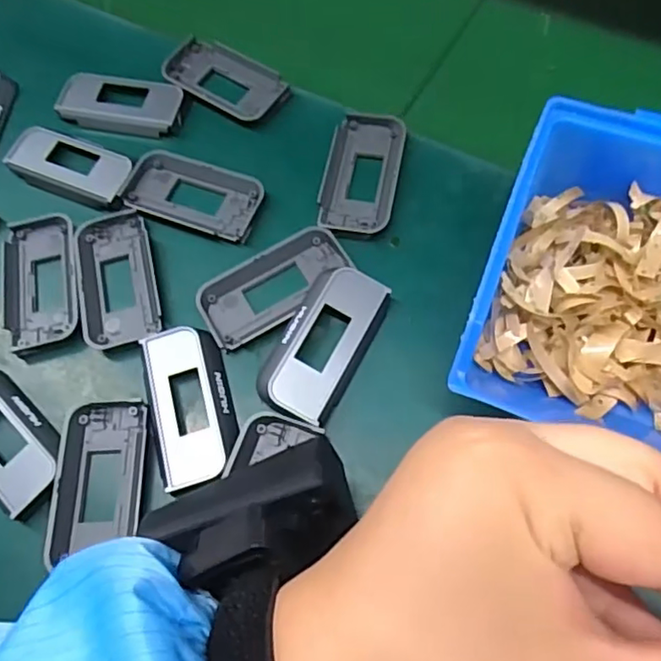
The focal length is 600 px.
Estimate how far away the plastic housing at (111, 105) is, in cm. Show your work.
Endpoints: (57, 98), (178, 114)
Actual size ≈ 7.0 cm
Size in pixels = √((178 − 57)² + (114 − 98)²) = 122 px
Depth = focal length × actual size / size in pixels = 600 × 7.0 / 122 = 34.4 cm
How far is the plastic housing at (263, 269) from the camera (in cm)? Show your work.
Endpoints: (206, 326), (341, 247)
Actual size ≈ 7.7 cm
Size in pixels = √((341 − 206)² + (326 − 247)²) = 156 px
Depth = focal length × actual size / size in pixels = 600 × 7.7 / 156 = 29.6 cm
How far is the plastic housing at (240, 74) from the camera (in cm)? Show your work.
Endpoints: (174, 51), (274, 105)
Actual size ≈ 6.7 cm
Size in pixels = √((274 − 174)² + (105 − 51)²) = 114 px
Depth = focal length × actual size / size in pixels = 600 × 6.7 / 114 = 35.3 cm
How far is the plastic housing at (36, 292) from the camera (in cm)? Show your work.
Endpoints: (34, 218), (43, 346)
Actual size ≈ 6.5 cm
Size in pixels = √((43 − 34)² + (346 − 218)²) = 128 px
Depth = focal length × actual size / size in pixels = 600 × 6.5 / 128 = 30.5 cm
